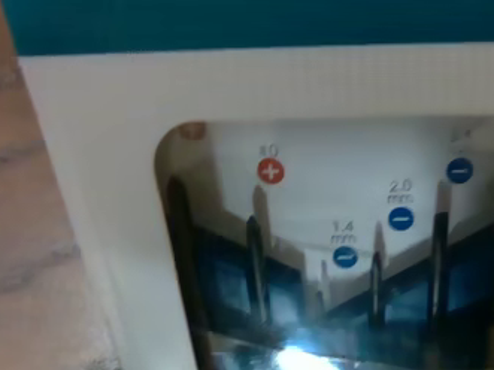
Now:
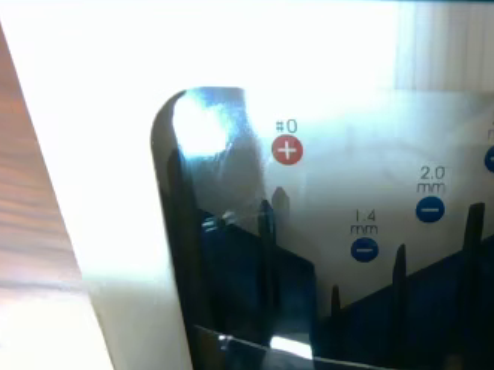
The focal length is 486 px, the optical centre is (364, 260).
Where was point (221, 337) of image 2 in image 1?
moved
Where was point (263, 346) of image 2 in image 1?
moved
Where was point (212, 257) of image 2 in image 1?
moved
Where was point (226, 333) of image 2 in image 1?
moved
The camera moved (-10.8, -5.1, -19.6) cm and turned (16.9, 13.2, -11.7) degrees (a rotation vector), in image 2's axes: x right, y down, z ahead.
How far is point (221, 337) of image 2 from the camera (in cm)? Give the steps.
Match in image 1: it moved, so can't triangulate
Estimated depth ≈ 6.5 cm
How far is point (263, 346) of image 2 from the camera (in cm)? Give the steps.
Match in image 1: it moved, so can't triangulate
Estimated depth ≈ 6.6 cm
